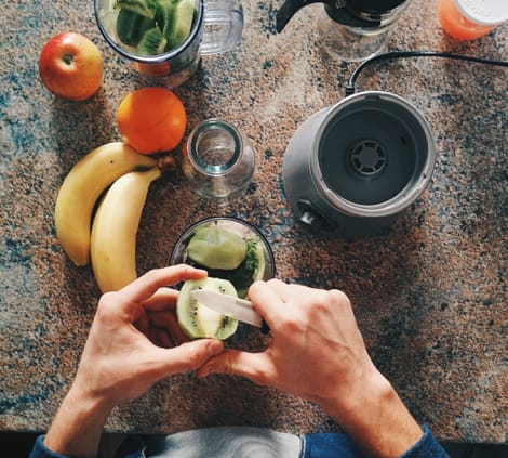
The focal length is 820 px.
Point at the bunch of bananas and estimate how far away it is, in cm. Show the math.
Pixel: (112, 214)
Endpoints: (101, 289), (115, 142)
Apparent span = √((115 − 101)² + (289 − 142)²) = 148 px
Actual span ≈ 16.0 cm
Depth = focal length × actual span / apparent span = 820 × 16.0 / 148 = 88.6 cm
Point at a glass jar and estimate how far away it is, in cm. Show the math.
Pixel: (217, 160)
Endpoints: (208, 119), (227, 199)
Apparent span = √((227 − 208)² + (199 − 119)²) = 82 px
Actual span ≈ 8.8 cm
Depth = focal length × actual span / apparent span = 820 × 8.8 / 82 = 88.0 cm
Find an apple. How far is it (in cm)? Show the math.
Pixel: (71, 66)
Endpoints: (55, 35), (88, 97)
Apparent span = √((88 − 55)² + (97 − 35)²) = 70 px
Actual span ≈ 7.5 cm
Depth = focal length × actual span / apparent span = 820 × 7.5 / 70 = 87.9 cm
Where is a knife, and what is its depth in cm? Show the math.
Pixel: (230, 306)
Endpoints: (190, 291), (267, 325)
Apparent span = √((267 − 190)² + (325 − 291)²) = 84 px
Actual span ≈ 8.1 cm
Depth = focal length × actual span / apparent span = 820 × 8.1 / 84 = 79.1 cm
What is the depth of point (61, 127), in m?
0.925
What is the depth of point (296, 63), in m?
0.926
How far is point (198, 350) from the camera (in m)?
0.783
